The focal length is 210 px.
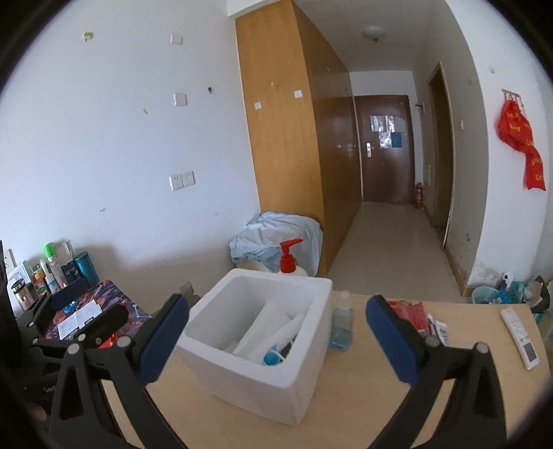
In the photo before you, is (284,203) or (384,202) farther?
(384,202)

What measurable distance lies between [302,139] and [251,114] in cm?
50.5

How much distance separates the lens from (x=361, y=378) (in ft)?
0.899

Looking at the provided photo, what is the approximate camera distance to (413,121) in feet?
8.835

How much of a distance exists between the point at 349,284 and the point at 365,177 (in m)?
2.591

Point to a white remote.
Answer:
[520,336]

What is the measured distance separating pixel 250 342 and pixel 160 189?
3.428ft

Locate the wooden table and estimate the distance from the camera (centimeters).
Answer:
(363, 397), 23.8 centimeters

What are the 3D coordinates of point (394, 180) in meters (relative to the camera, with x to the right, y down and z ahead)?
(2.094, -0.978, 3.300)

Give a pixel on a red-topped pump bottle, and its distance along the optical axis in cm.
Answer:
(289,259), 35.7 cm

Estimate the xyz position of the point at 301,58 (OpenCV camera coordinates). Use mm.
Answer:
(181, -1318, 1166)

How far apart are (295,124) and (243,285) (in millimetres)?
1435

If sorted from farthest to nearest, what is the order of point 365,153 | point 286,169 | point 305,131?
point 365,153, point 286,169, point 305,131

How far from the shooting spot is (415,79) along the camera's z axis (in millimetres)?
2219

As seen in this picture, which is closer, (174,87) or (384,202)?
(174,87)

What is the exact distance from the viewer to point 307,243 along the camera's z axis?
1.520 m

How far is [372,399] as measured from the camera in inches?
9.07

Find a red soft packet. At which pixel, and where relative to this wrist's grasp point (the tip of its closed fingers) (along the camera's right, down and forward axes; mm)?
[411, 314], offset (252, 113, 191)

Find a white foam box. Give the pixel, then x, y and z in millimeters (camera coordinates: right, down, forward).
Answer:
(263,376), at (-13, 132, 165)

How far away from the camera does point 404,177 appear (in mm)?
3187

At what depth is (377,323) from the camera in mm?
89

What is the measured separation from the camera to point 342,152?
2156 millimetres
